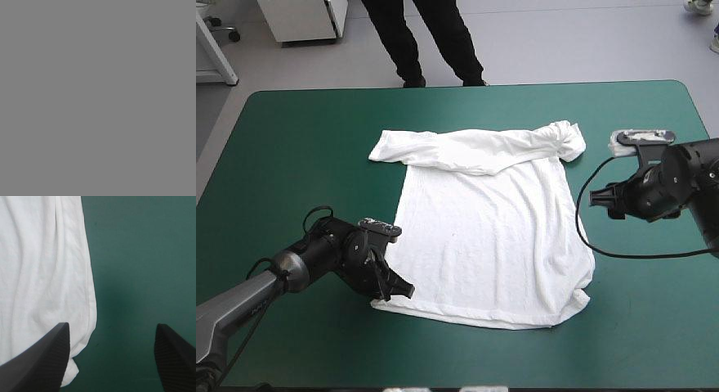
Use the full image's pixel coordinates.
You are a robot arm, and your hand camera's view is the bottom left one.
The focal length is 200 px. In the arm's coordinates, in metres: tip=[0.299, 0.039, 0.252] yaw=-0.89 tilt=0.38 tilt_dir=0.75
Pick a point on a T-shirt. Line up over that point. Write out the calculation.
T-shirt: pixel (33, 277)
Where the gripper would land: (113, 308)
Error right in the picture ≈ -0.110 m
Error up in the picture ≈ 0.042 m
Picture right, in the arm's axes = (cos(yaw), sin(yaw)) = (cos(-0.89), sin(-0.89)) = (0.629, -0.777)
Picture up, in the arm's axes = (-sin(yaw), cos(yaw)) = (0.777, 0.629)
Move = error right × picture right + error up × picture up = -0.110 × (0.629, -0.777) + 0.042 × (0.777, 0.629) = (-0.037, 0.112) m
New position = tip + move = (0.299, 0.039) + (-0.037, 0.112) = (0.262, 0.151) m
Distance to move = √((-0.037)² + 0.112²) = 0.118 m
Already lined up (within 0.02 m)? 0.118 ≥ 0.02, so no
